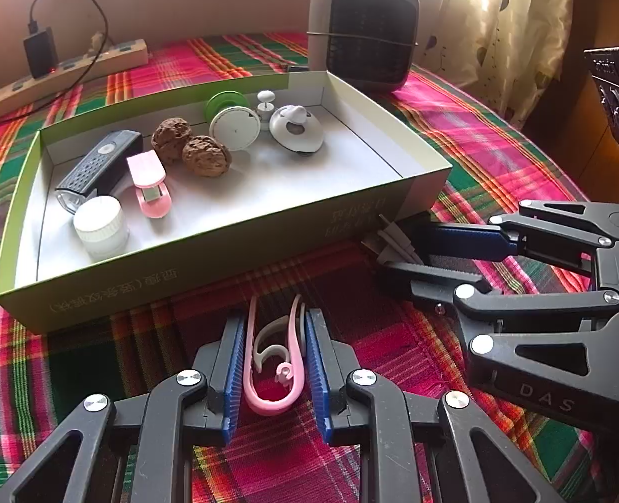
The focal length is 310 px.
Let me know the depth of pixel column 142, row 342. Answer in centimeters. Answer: Roughly 11.2 centimeters
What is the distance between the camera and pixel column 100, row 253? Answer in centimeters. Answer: Roughly 12.9 centimeters
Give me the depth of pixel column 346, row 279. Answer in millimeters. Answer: Roughly 148 millimeters
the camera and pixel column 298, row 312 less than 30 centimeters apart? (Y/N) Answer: Y
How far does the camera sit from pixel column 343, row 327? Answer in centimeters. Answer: Roughly 13.3 centimeters
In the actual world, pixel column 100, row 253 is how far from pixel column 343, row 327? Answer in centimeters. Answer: Roughly 12.3 centimeters
